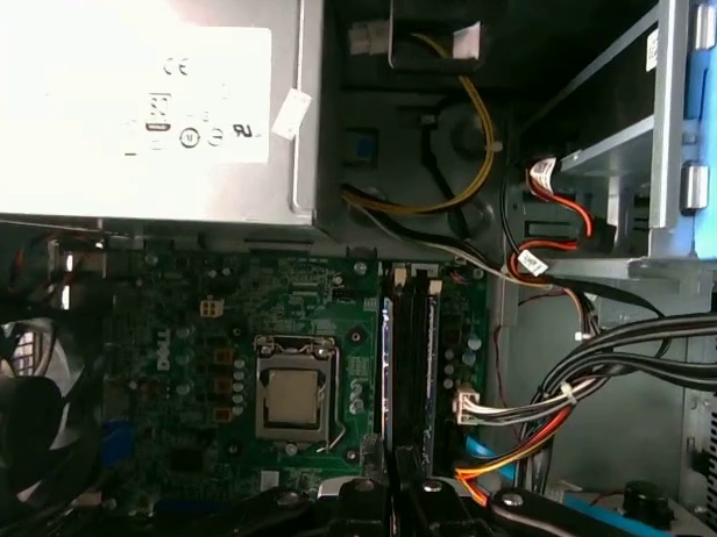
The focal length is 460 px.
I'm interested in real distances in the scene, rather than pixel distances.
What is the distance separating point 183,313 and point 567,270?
22.2 cm

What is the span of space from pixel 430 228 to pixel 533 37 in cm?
12.5

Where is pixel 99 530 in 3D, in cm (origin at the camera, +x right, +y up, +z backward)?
(-14.9, -15.1, -26.1)

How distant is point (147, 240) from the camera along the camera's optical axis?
0.973 ft

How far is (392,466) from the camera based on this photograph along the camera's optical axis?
13.4 centimetres

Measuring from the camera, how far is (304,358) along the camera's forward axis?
284 mm

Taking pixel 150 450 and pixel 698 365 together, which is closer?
pixel 698 365

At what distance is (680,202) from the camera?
0.463 feet

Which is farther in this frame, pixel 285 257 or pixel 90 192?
pixel 285 257

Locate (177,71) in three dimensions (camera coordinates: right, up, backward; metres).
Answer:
(-0.058, 0.063, -0.147)

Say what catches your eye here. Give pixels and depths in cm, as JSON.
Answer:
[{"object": "grey box", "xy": [142, 100], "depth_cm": 14.7}, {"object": "processor socket", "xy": [295, 399], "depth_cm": 28.3}]

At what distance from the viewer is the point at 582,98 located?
0.206m

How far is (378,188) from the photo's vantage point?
0.297 metres

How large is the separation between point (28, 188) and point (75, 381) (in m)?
0.120

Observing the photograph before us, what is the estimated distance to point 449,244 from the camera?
0.283 meters

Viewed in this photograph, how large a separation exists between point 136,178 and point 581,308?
0.227 m

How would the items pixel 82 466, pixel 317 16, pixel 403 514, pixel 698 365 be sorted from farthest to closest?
pixel 82 466, pixel 698 365, pixel 317 16, pixel 403 514

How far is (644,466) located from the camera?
1.003 ft
